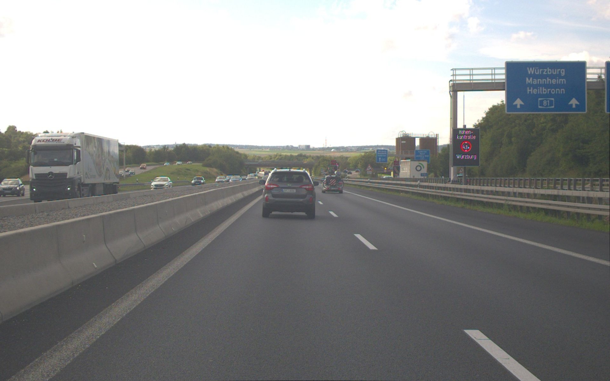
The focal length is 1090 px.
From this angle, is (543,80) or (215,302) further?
(543,80)

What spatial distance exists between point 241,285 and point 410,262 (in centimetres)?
515

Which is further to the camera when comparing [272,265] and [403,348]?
[272,265]

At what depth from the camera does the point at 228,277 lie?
15.9 m

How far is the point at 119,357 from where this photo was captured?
9.04 metres

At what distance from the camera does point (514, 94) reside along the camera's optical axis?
7284 cm

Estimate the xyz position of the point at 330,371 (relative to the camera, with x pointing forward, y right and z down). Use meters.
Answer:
(8.42, 0.21, 1.42)

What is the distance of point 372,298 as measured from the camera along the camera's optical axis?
13.6 meters

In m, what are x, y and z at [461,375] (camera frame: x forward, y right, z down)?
(8.34, 1.22, 1.44)

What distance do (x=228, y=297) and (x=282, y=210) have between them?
23.4 metres

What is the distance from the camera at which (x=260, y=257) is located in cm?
1954

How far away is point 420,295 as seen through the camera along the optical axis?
13636 millimetres

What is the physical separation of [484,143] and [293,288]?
56.4 metres

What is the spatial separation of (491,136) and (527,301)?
5690 cm

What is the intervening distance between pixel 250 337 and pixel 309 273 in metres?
6.80

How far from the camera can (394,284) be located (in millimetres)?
15296

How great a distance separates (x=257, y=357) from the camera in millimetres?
9120

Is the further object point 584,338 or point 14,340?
point 584,338

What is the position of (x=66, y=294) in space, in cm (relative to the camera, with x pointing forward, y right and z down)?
(1332, -289, 131)

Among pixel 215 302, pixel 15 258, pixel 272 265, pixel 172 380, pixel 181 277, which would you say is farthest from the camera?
pixel 272 265

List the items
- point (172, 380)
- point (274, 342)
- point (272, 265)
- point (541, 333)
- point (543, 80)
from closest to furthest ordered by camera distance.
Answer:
1. point (172, 380)
2. point (274, 342)
3. point (541, 333)
4. point (272, 265)
5. point (543, 80)

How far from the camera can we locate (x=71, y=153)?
6230cm

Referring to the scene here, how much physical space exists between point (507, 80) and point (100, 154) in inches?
1108
